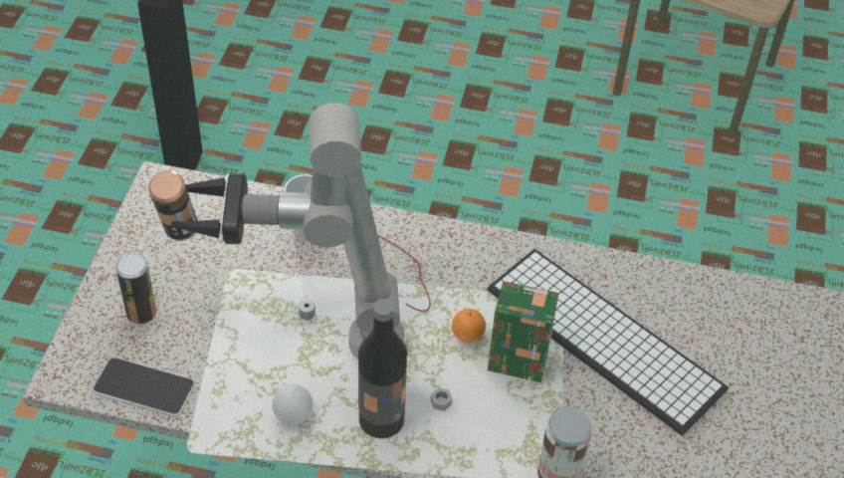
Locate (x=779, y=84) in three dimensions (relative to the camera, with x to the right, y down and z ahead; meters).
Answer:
(1.142, -0.494, 4.095)

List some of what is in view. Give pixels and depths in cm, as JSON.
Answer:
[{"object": "jar", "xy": [564, 444], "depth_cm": 193.8}, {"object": "keyboard", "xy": [619, 347], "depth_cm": 221.5}]

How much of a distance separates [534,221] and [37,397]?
72.60 inches

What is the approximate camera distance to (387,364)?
6.405ft

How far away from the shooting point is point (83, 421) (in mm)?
3179

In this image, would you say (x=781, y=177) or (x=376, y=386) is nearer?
(x=376, y=386)

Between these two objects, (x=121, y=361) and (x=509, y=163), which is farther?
(x=509, y=163)

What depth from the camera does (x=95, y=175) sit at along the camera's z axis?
3.730m

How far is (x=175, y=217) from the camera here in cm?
190.2

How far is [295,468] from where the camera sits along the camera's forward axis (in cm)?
311.2

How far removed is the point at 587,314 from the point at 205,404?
2.229ft

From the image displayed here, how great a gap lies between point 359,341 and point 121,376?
1.321ft

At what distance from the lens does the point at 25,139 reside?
3816 millimetres

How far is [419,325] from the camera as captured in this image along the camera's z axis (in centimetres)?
225.3

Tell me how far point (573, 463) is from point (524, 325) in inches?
9.44

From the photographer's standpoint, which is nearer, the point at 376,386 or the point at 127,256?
the point at 376,386

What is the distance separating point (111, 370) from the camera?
2.159 metres

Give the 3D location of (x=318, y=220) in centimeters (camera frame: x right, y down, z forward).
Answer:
(-15.1, -2.7, 187.6)
